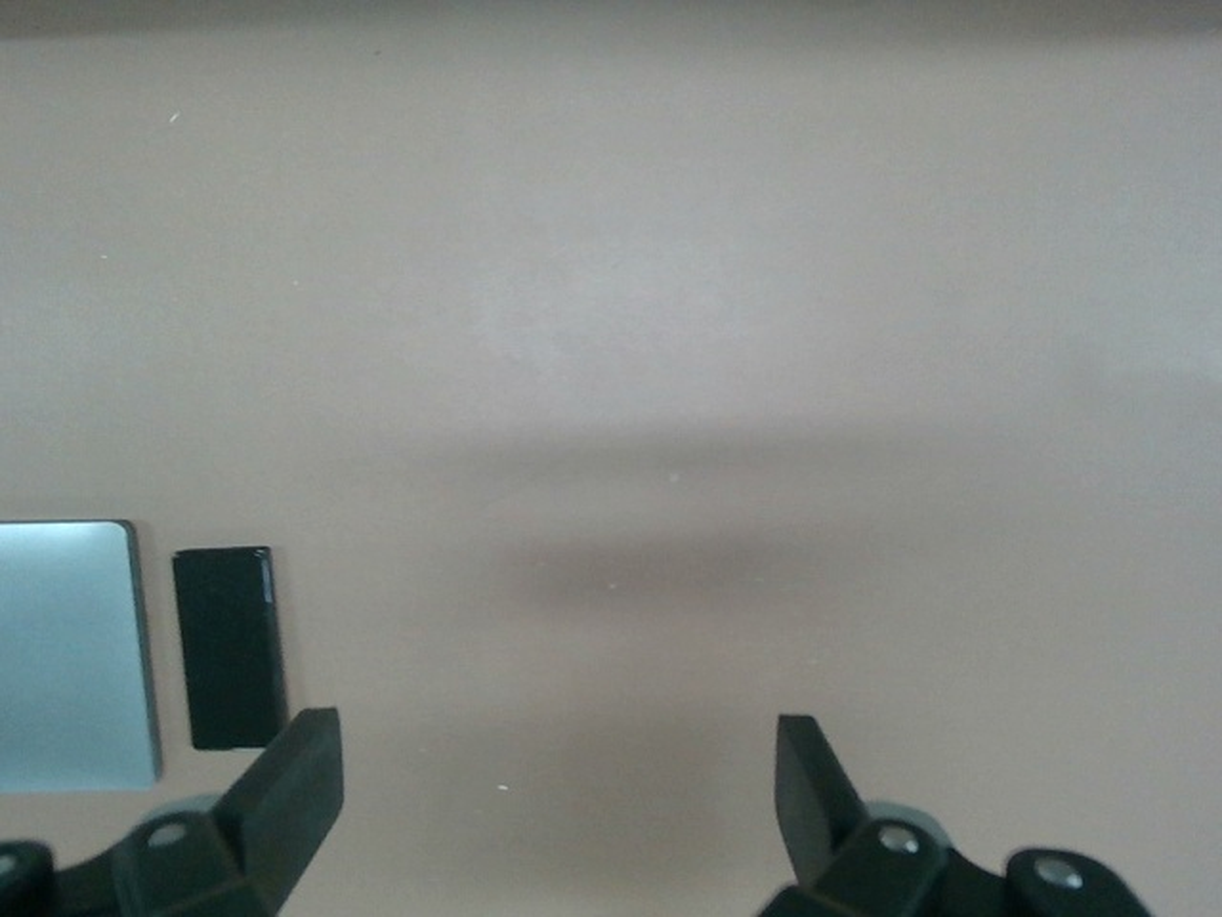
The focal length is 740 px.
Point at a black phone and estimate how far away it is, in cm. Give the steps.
Location: (222, 583)
Opposite edges: (220, 548), (242, 746)
Apparent size = √((242 − 220)² + (746 − 548)²) = 199 px
Actual size ≈ 15.7 cm
Depth = focal length × actual size ÷ apparent size = 740 × 15.7 ÷ 199 = 58.4 cm
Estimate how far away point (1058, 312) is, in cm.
52.6
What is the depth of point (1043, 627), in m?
0.554
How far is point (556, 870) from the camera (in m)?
0.582
